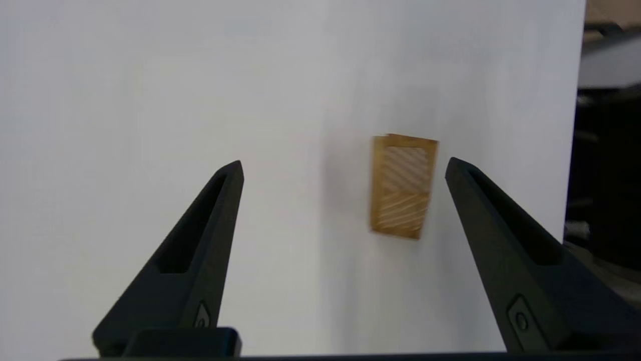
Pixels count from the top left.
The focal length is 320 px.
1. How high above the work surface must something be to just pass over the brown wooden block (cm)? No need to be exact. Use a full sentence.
Measured up from the work surface, the highest point of the brown wooden block is at 3 cm.
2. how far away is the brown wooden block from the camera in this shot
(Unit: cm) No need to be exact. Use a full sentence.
From the lens, the brown wooden block is about 20 cm away.
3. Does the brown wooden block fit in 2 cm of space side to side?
No
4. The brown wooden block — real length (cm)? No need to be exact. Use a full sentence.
At its longest, the brown wooden block measures roughly 6 cm.
